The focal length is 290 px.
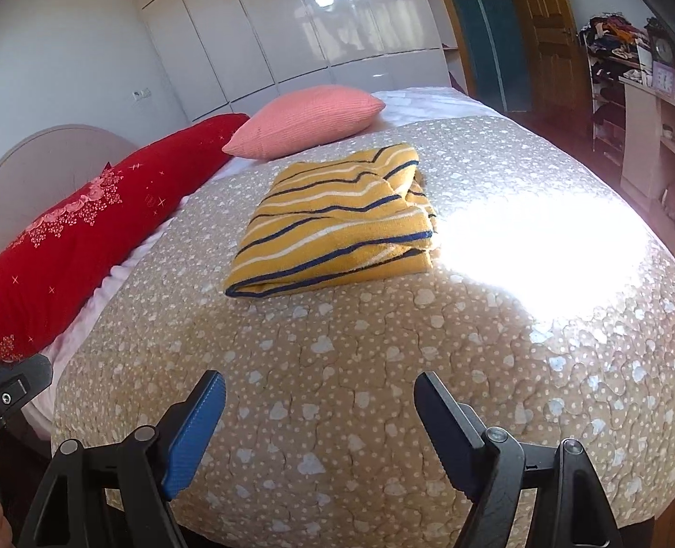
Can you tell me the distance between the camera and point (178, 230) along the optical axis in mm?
560

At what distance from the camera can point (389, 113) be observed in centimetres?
82.5

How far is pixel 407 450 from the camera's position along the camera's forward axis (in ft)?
0.507

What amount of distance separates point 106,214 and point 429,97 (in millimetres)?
1075

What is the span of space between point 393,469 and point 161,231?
0.694 m

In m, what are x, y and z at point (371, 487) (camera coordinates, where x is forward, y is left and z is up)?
(0.146, -0.024, -0.133)

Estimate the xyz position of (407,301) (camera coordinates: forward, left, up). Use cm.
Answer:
(23.9, -5.9, -2.3)

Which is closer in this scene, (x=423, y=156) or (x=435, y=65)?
(x=423, y=156)

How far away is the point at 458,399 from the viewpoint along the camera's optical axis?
166 millimetres

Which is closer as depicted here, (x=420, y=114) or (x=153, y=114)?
(x=420, y=114)

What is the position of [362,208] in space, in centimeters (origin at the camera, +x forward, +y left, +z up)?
(28.8, -2.5, 6.5)

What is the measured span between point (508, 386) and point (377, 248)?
149 mm

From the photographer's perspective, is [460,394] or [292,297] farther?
[292,297]

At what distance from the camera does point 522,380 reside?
157mm

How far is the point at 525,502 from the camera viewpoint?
0.345 ft

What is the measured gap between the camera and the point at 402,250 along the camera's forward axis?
0.250 m

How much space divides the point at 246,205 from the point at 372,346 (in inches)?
17.17

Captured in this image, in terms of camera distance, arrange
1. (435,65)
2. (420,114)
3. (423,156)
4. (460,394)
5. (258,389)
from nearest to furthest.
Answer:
(460,394) < (258,389) < (423,156) < (420,114) < (435,65)

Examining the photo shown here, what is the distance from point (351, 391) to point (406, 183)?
0.214 meters

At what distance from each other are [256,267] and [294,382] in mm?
117

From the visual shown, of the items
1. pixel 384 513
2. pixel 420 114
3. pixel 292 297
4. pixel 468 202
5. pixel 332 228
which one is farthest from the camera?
pixel 420 114

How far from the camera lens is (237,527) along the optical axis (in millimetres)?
150

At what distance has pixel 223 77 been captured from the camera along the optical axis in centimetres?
180.1
